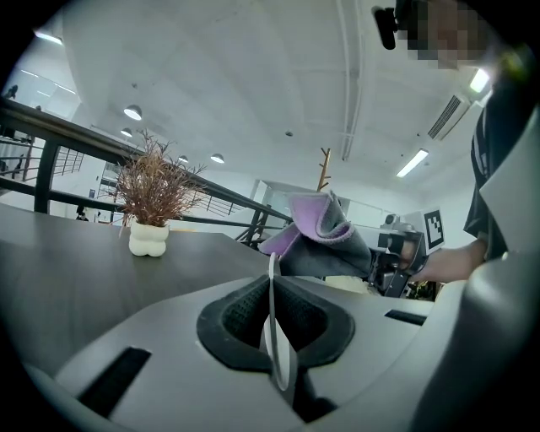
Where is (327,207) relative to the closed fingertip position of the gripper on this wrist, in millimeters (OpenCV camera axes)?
(71, -61, 56)

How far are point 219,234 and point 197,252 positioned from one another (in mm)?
315

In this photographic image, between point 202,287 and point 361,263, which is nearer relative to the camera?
point 361,263

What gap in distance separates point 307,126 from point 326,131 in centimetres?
55.7

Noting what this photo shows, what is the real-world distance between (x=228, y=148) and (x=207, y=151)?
1.453 meters

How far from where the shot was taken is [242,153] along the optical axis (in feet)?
17.085

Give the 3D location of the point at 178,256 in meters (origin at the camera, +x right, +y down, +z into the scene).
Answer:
(-0.263, 0.123, 0.312)

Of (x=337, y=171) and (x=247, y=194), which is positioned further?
(x=247, y=194)

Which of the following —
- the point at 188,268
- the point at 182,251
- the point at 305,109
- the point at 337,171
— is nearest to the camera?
the point at 188,268

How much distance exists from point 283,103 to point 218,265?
3.665m

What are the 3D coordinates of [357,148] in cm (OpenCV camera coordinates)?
(245.7, -184.6, 295.1)

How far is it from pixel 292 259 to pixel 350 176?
4436 mm

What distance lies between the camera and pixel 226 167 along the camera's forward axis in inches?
214.77

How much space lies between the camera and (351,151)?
3.152 metres

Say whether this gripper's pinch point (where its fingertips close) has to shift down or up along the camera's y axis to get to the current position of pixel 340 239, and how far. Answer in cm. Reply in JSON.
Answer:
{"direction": "up", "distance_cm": 2.4}

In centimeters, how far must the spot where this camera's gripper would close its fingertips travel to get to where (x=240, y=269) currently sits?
32.0

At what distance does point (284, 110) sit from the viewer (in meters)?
2.807

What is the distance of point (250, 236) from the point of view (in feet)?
4.236

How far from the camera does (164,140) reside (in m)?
4.612

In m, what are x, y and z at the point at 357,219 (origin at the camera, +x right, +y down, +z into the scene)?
(2.678, 0.193, 3.471)

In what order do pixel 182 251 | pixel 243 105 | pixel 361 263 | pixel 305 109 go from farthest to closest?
pixel 243 105 → pixel 305 109 → pixel 182 251 → pixel 361 263

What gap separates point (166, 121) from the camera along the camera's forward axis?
3753 millimetres

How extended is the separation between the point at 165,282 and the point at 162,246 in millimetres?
106

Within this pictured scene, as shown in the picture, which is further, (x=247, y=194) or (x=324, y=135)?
(x=247, y=194)

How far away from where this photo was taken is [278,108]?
2.786 m

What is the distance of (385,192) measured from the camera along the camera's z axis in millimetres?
3146

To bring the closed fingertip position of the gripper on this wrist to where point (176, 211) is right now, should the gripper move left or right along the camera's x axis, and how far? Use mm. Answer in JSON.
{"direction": "left", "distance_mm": 237}
